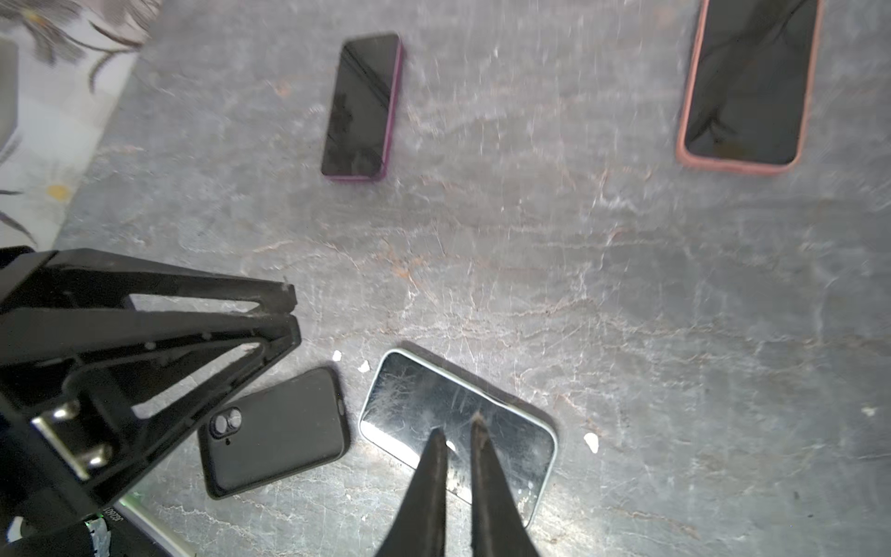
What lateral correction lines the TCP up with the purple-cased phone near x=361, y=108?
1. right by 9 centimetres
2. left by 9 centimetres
2.
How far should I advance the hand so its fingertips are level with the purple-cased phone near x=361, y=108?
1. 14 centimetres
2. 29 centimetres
2.
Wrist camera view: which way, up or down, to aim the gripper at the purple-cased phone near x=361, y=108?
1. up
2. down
1.
